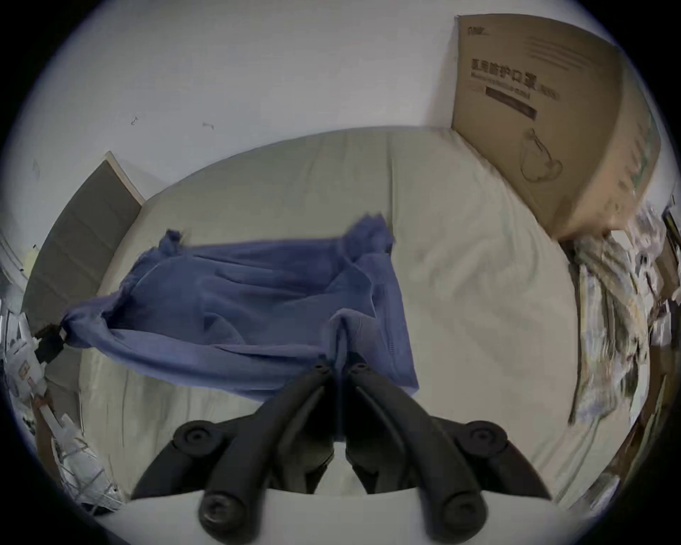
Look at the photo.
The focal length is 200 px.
Input: Of pixel (408, 223) and pixel (310, 104), is the latter farther from the camera?
Output: yes
Input: Of pixel (350, 212) and pixel (176, 194), is the latter farther from the camera?
Output: yes
Input: Of pixel (412, 432) and pixel (471, 353), is the latter farther from the camera?
Output: yes
Input: Does pixel (305, 97) fall at a range of less than 1 meter from the camera?
Output: yes
Input: Pixel (176, 194) and pixel (412, 432): distance in m? No need to be exact.
Output: about 0.91 meters
